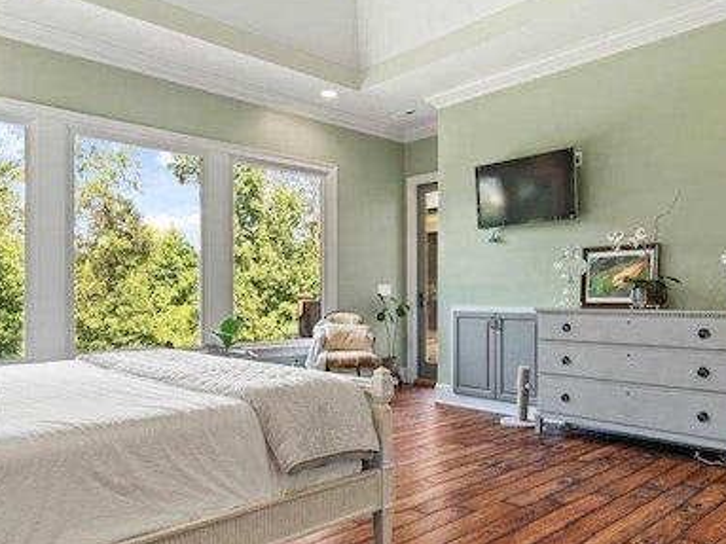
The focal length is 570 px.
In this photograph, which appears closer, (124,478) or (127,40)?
(124,478)

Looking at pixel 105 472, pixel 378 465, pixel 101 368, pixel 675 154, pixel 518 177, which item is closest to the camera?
pixel 105 472

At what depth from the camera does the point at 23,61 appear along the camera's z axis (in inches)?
158

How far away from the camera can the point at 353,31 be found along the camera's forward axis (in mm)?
5005

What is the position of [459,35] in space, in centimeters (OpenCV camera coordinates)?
(75, -184, 449)

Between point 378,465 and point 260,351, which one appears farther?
point 260,351

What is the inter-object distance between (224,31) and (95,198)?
5.35 ft

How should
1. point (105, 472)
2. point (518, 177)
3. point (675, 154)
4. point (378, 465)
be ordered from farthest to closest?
point (518, 177) > point (675, 154) > point (378, 465) > point (105, 472)

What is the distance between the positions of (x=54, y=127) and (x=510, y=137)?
3.62 m

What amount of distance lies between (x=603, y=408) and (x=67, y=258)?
3.94m

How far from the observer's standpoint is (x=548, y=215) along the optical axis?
453cm

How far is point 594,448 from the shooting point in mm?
3720

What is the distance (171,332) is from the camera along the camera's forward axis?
473 centimetres

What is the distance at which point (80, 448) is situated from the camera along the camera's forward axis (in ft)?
4.76

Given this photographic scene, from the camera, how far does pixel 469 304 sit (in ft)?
17.1

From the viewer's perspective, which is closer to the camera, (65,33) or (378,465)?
(378,465)

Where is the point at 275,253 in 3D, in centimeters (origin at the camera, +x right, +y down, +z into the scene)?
(-86, -18, 555)

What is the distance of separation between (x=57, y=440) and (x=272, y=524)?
76cm

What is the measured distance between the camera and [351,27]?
196 inches

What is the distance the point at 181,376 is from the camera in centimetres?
223

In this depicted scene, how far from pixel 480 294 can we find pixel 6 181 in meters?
3.86

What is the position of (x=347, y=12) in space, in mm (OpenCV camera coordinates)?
(-130, -2185, 4838)

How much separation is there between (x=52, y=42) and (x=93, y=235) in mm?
1409
